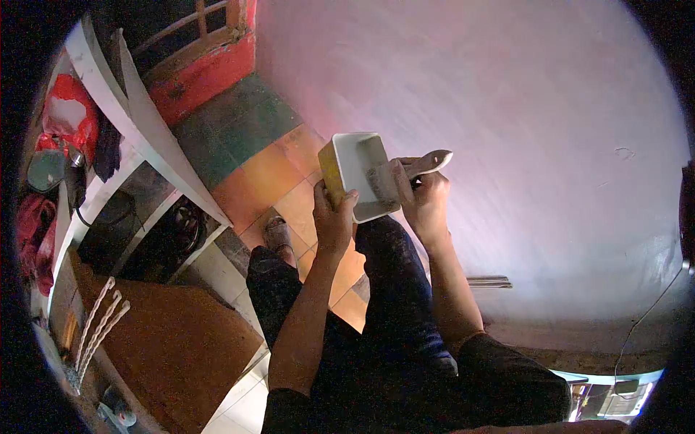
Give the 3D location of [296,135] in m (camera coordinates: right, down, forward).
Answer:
(-0.297, -0.403, 1.020)

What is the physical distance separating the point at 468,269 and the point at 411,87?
29.20 inches

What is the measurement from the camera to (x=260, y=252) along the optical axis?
0.412m

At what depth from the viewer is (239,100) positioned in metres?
0.905

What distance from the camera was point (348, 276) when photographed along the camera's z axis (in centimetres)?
99.8

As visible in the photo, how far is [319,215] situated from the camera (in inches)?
14.72

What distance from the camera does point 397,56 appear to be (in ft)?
1.582

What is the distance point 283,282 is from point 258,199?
0.658 metres

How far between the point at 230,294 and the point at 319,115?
0.874m

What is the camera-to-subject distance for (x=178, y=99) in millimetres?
746

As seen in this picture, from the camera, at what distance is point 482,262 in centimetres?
76.4

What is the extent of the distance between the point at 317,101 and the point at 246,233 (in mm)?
636

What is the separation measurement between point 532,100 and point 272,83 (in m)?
1.127

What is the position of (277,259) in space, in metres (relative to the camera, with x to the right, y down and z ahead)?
(-0.150, 0.081, 0.403)

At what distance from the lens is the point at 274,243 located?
84.7cm

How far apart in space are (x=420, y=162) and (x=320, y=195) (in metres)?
0.175

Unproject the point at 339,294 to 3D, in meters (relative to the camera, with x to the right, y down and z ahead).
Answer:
(-0.072, 0.334, 0.931)

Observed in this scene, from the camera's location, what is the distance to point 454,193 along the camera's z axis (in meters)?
0.682
